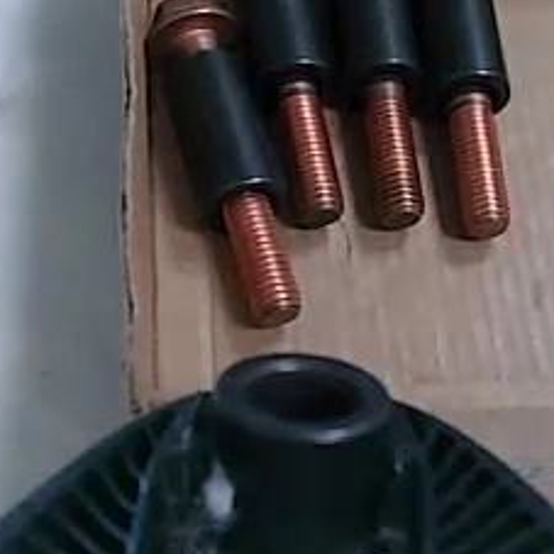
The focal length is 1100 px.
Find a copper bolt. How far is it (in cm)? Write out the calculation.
Pixel: (474, 137)
Edges: (468, 94), (488, 237)
Size in pixels = sqrt((488 - 468)^2 + (237 - 94)^2) = 144 px
Physical size ≈ 3.1 cm
Depth = focal length * physical size / size in pixels = 1100 * 3.1 / 144 = 23.7 cm
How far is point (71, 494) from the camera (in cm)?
11.0
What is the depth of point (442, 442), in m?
0.124
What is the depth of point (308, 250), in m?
0.221
